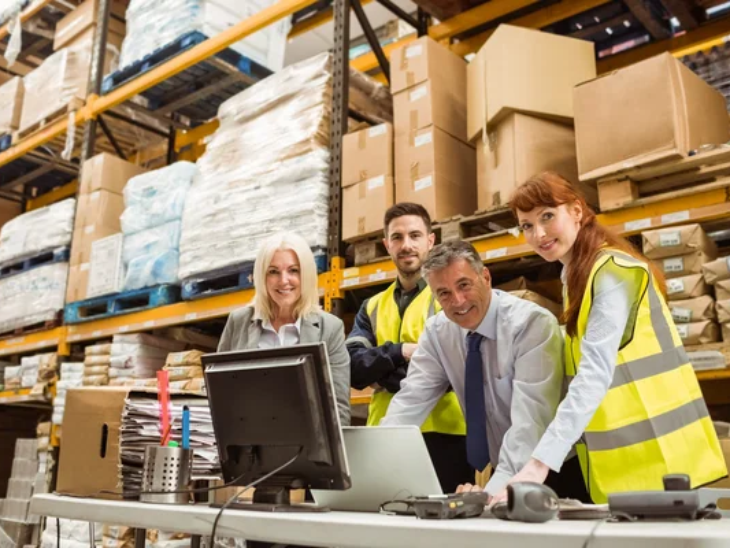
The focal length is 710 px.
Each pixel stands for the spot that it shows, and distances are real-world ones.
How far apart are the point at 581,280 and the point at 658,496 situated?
103 centimetres

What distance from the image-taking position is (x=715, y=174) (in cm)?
294

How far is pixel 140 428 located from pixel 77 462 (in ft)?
0.82

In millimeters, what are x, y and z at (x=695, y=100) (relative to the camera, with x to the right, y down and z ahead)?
(1389, -729, 3028)

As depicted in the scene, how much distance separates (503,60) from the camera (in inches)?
137

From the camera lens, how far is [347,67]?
13.7 ft

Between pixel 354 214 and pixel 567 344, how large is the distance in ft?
6.40

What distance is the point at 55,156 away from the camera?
286 inches

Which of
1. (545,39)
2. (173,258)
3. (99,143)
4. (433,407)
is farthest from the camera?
(99,143)

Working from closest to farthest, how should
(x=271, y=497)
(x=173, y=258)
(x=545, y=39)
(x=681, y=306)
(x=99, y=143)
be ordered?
(x=271, y=497), (x=681, y=306), (x=545, y=39), (x=173, y=258), (x=99, y=143)

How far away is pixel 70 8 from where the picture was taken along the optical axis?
684cm

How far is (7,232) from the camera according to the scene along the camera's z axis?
619cm

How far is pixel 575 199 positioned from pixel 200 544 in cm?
158

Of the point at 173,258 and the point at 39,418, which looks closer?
the point at 173,258

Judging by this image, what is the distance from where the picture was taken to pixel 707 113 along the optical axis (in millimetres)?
3108

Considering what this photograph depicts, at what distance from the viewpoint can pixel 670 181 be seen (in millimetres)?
3014

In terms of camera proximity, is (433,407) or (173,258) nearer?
(433,407)

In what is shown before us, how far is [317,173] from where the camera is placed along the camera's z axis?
13.1ft

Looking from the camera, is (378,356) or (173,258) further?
(173,258)

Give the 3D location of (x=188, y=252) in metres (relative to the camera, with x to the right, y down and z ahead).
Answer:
(-1.12, -0.14, 4.51)

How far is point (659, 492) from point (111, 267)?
4599mm

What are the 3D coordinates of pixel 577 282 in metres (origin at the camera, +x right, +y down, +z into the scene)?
(0.61, 0.03, 2.06)

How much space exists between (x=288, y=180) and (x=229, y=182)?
52 centimetres
